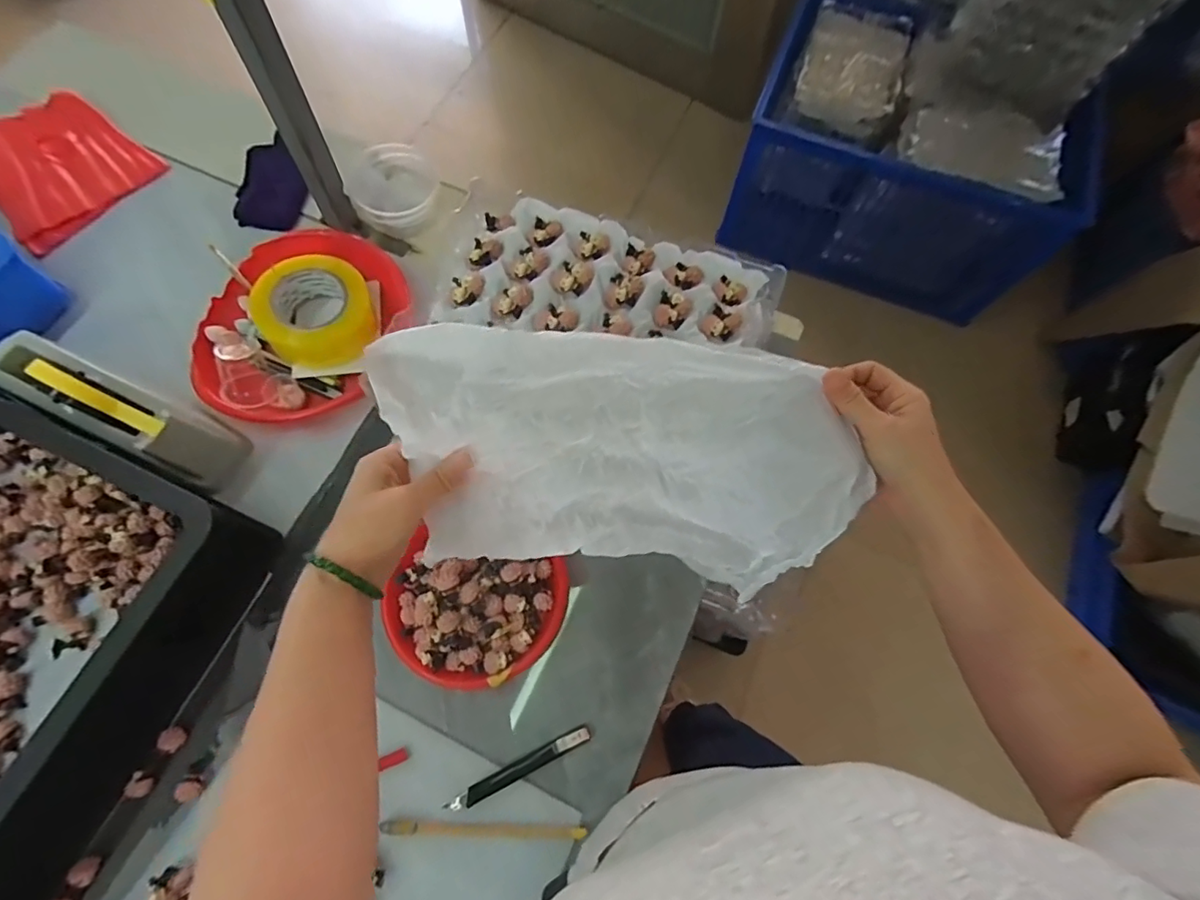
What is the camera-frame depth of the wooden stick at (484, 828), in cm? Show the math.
Opposite edges: (380, 826), (587, 832)
True span across the line of sight: about 18.6 cm
Span in pixels = sqrt((587 - 380)^2 + (832 - 826)^2) = 207 px
Focal length: about 520 px
Distance = focal length * true span / span in pixels = 520 * 18.6 / 207 = 46.7 cm
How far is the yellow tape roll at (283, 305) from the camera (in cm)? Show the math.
Opposite edges: (248, 317), (378, 317)
True span across the line of sight: about 14.9 cm
Span in pixels = 378 - 248 = 130 px
Distance = focal length * true span / span in pixels = 520 * 14.9 / 130 = 59.6 cm
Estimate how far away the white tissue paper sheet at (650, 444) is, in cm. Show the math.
Opposite edges: (385, 421), (877, 483)
True span across the line of sight: about 34.8 cm
Span in pixels = sqrt((877 - 385)^2 + (483 - 421)^2) = 496 px
Distance = focal length * true span / span in pixels = 520 * 34.8 / 496 = 36.5 cm
